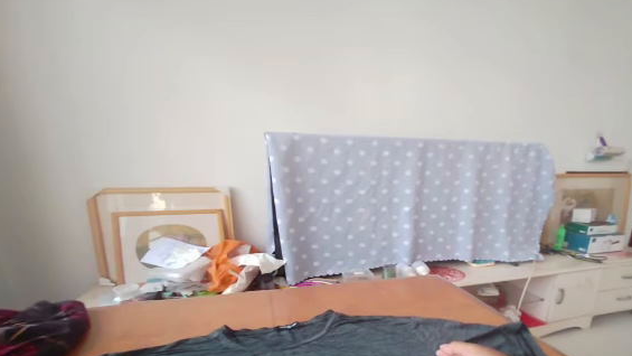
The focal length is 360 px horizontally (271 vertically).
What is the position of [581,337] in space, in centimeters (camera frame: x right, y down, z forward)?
(150.7, 118.9, 164.6)

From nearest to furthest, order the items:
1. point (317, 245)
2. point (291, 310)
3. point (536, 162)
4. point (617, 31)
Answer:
point (291, 310)
point (317, 245)
point (536, 162)
point (617, 31)

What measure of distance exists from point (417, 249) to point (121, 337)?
1.189 metres

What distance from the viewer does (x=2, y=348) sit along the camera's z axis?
565mm

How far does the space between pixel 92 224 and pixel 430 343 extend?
152.6cm

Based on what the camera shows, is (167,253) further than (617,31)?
No

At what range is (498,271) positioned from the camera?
1.497 metres

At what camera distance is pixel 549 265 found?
1578 mm

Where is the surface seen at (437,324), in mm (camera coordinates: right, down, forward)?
(222, 359, 583)

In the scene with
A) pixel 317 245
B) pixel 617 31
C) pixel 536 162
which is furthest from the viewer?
pixel 617 31

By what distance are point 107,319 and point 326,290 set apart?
451 millimetres

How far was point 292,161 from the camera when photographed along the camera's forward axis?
1355 mm

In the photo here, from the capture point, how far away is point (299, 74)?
6.065ft

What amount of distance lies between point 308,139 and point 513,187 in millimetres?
996

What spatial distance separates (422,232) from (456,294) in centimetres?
78.4

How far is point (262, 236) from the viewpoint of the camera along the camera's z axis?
1560mm

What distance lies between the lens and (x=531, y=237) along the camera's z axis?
166.0 centimetres

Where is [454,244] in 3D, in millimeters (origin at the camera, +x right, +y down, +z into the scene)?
(644, 401, 1533)

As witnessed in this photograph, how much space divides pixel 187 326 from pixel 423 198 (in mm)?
1086

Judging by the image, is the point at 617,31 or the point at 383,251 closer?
the point at 383,251

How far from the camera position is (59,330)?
2.070ft

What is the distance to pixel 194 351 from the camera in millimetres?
564
